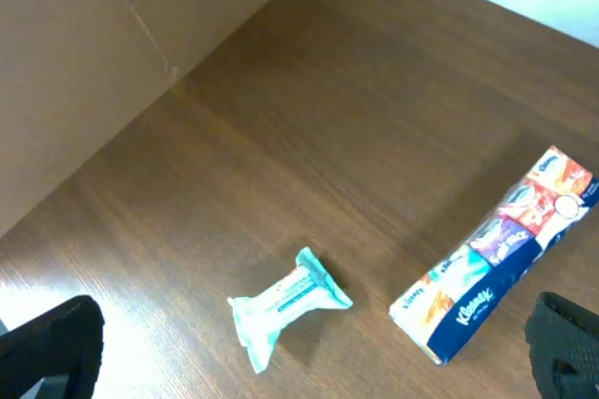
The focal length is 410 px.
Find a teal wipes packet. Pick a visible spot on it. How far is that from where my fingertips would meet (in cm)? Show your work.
Where the fingertips would meet: at (326, 318), depth ~ 9.5 cm
Teal wipes packet: at (306, 291), depth ~ 43.7 cm
Ahead = object depth - fingertip depth = 43.7 - 9.5 = 34.2 cm
Right of the fingertips ~ -2.5 cm
Down from the fingertips ~ 9.2 cm
Distance = sqrt(ahead**2 + right**2 + down**2) = sqrt(34.2**2 + (-2.5)**2 + 9.2**2) = 35.5 cm
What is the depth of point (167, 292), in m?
0.502
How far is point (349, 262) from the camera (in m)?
0.493
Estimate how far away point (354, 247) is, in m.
0.501
